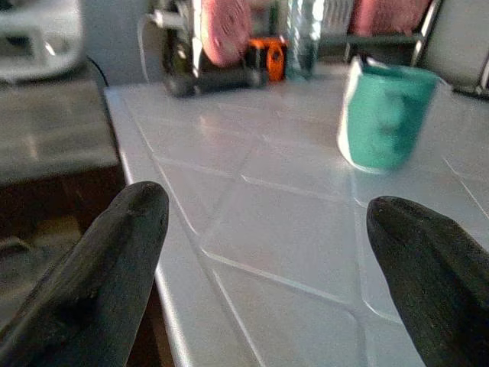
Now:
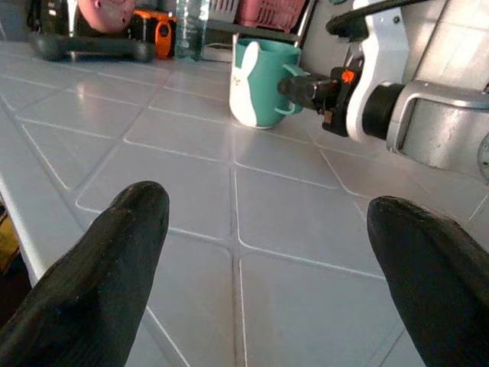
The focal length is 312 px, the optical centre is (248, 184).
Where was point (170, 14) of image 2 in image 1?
[281, 40]
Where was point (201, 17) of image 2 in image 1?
[312, 35]
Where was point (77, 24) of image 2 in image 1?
[201, 62]
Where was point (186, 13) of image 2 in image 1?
[297, 35]
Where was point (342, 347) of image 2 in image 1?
out of view
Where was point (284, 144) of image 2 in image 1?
[412, 173]
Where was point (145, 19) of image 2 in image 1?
[258, 48]
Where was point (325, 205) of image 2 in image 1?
hidden
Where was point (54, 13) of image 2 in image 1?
[182, 54]
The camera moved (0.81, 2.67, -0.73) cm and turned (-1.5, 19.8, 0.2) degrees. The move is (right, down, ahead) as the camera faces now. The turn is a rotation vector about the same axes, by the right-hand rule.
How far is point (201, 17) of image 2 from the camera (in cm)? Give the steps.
In image 1: (312, 35)
Lens distortion: small
Corrected for the turn = (312, 35) rotated by (1.5, -19.8, -0.2) degrees = (203, 26)
Disparity in y = 26 - 17 = 9 px, too small to triangulate
Estimated depth ≈ 65.4 cm
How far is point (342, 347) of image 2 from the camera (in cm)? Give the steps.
In image 1: out of view, so can't triangulate
Estimated depth ≈ 14.8 cm
